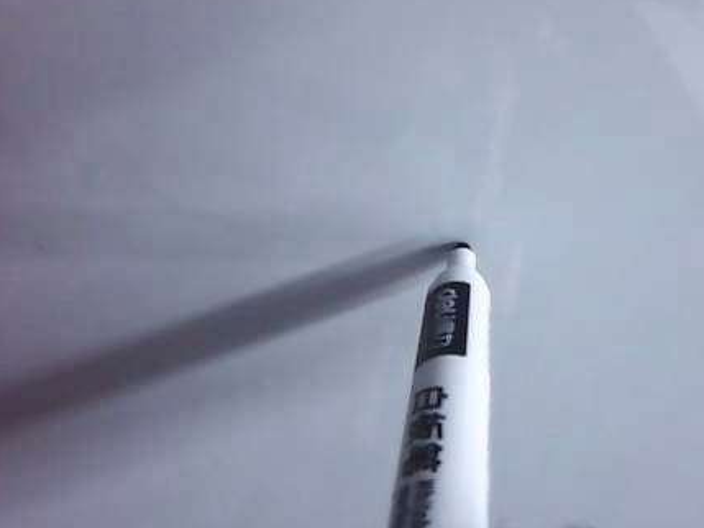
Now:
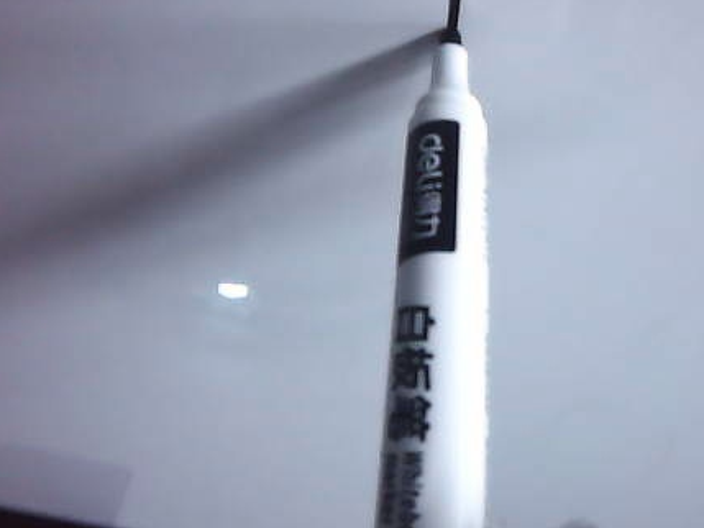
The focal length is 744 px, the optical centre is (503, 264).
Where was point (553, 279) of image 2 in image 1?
out of view
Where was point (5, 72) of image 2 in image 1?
[103, 484]
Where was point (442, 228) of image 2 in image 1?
moved
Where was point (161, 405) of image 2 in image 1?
out of view
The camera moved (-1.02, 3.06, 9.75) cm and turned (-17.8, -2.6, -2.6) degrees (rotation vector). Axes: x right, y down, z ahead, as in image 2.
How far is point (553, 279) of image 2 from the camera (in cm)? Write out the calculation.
In image 1: out of view, so can't triangulate
Estimated depth: about 21.2 cm
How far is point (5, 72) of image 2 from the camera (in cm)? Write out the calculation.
In image 1: (103, 484)
Lens distortion: small
With the camera's turn undone = (103, 484) rotated by (17.8, 2.6, 2.6) degrees = (155, 228)
Disparity in y = 228 - 72 = 156 px
Pixels from centre = 228 - 264 = -36 px
Depth = (focal length * move down - pixels from centre * move ahead) / disparity = (744 * 3.06 - (-36) * 9.75) / 156 = (2276.64 - (-351)) / 156 = 2627.64 / 156 = 16.8 cm
